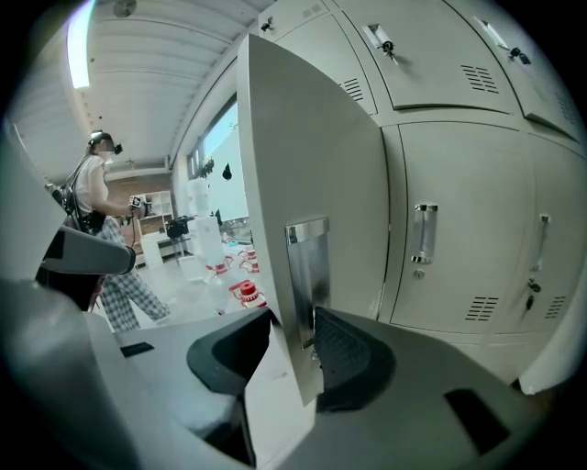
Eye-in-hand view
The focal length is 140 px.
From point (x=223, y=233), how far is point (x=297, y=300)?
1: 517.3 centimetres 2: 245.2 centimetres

2: 245.2 centimetres

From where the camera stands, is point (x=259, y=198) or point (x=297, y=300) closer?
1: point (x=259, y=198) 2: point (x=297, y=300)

1: point (x=259, y=198)

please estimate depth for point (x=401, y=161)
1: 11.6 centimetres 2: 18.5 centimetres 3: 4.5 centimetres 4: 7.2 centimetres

2: 18.5 centimetres

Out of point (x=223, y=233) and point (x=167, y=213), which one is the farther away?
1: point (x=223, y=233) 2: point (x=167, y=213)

2: point (x=167, y=213)

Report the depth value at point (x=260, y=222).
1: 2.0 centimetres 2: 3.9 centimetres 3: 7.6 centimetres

3: 7.6 centimetres

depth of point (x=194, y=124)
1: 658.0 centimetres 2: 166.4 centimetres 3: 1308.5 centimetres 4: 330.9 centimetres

2: 166.4 centimetres

